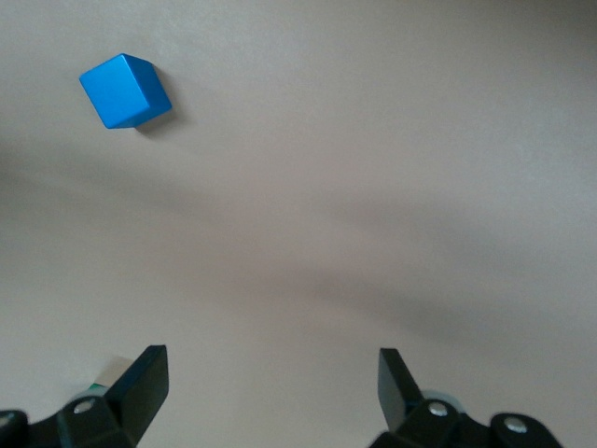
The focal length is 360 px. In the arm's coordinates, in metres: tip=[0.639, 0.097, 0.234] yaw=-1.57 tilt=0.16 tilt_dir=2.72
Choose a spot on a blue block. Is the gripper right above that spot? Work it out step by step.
Blue block: at (123, 88)
Spot straight below the gripper: (302, 223)
Offset right in the image: about -0.155 m
Offset up in the image: about 0.138 m
Image right, in the arm's axes = (cos(yaw), sin(yaw)) = (cos(-1.57), sin(-1.57)) = (0.001, -1.000)
Image up, in the arm's axes = (-sin(yaw), cos(yaw)) = (1.000, 0.001)
Move = offset right * image right + offset up * image up = -0.155 * (0.001, -1.000) + 0.138 * (1.000, 0.001) = (0.138, 0.155) m
New position = tip + move = (0.639, 0.097) + (0.138, 0.155) = (0.777, 0.252) m
Length of the move = sqrt(0.138^2 + 0.155^2) = 0.208 m
Lined up (within 0.02 m)? 0.208 >= 0.02, so no
